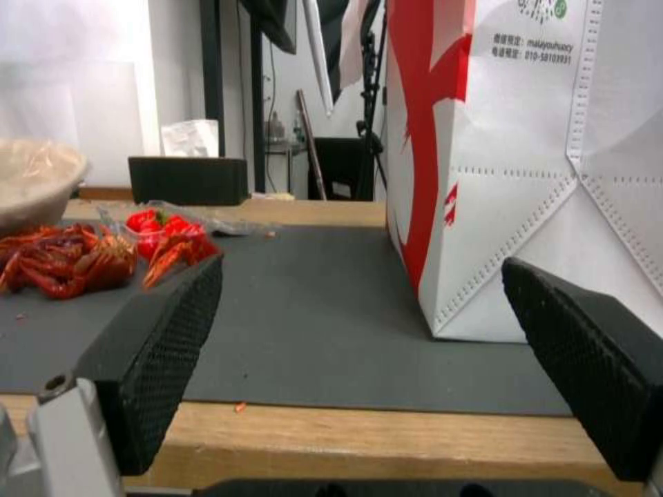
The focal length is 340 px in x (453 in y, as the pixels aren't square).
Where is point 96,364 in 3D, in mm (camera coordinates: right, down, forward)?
(-53, 20, 75)

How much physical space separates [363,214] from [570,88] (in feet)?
1.604

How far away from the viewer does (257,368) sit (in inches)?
8.92

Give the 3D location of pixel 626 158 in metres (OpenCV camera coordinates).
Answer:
(0.208, -0.046, 0.231)

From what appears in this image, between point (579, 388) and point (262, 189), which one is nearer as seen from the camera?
point (579, 388)

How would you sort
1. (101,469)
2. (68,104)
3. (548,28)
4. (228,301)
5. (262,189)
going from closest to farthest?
(101,469), (548,28), (228,301), (68,104), (262,189)

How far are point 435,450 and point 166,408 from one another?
0.439 ft

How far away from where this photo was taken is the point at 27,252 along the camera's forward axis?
1.045ft

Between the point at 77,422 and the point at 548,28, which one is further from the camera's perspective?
the point at 548,28

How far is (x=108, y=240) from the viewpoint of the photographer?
0.347 m

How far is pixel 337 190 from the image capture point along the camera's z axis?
8.849 feet

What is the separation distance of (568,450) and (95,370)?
0.204 metres

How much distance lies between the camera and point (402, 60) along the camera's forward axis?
12.74 inches

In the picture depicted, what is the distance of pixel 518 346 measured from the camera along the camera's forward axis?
0.810ft

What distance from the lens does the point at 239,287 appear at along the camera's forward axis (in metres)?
0.345

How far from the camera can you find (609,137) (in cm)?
23.1

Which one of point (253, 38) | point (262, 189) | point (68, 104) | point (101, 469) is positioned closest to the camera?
point (101, 469)

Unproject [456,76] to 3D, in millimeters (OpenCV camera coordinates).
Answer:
(84, -86, 222)

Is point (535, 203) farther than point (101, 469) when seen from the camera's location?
Yes

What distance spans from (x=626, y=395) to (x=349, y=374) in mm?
162

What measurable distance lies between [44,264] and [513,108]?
0.417 m

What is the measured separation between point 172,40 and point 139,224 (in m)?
0.611

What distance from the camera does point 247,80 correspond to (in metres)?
1.197
